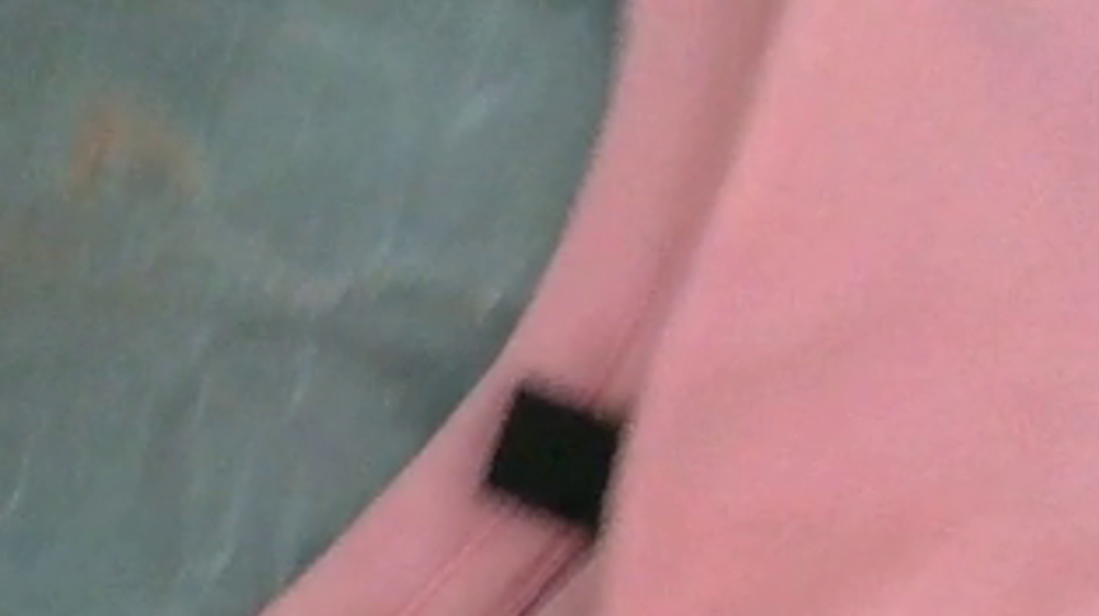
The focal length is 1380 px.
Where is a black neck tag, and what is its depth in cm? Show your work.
Position in the image: (554, 456)
Edges: (494, 437), (612, 482)
Size in the image = √((612 - 494)² + (482 - 437)²) = 126 px
Physical size ≈ 1.6 cm
Depth = focal length × physical size / size in the image = 1380 × 1.6 / 126 = 17.5 cm
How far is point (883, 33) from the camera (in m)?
0.176
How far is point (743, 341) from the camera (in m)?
0.174
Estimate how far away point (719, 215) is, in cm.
17.5
